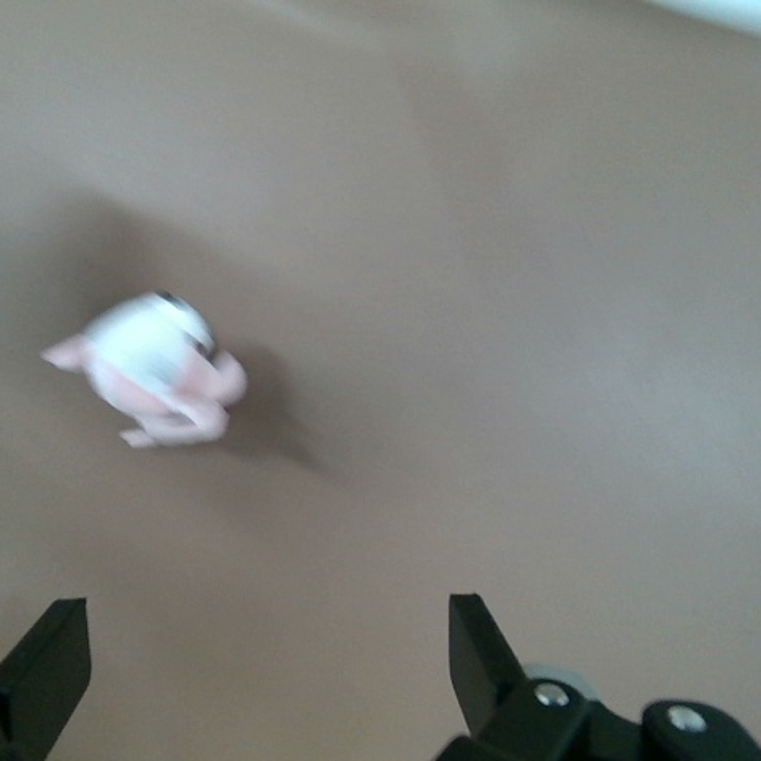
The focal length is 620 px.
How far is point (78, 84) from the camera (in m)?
0.726
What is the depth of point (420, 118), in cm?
62.4
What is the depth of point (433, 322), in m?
0.621
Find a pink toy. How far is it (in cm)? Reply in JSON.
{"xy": [145, 355], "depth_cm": 52.7}
